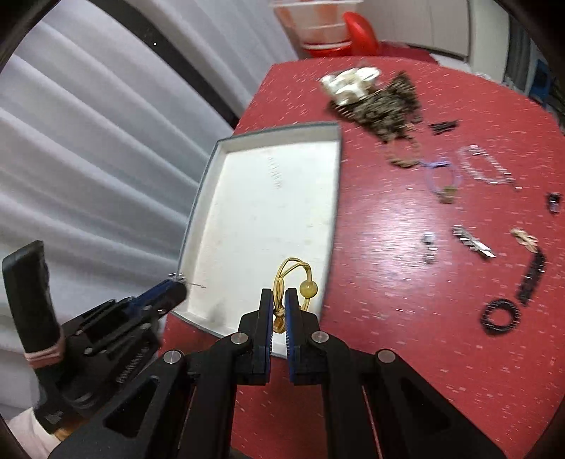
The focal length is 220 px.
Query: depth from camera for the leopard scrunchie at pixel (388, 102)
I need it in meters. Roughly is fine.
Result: 0.22 m
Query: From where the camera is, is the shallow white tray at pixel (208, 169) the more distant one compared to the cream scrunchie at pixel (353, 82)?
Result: yes
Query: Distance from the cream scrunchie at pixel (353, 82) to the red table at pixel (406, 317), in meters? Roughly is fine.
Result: 0.31 m
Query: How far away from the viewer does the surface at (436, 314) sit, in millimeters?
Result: 171 mm
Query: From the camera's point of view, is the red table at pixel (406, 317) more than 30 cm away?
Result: no
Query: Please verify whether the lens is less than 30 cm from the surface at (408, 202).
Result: yes
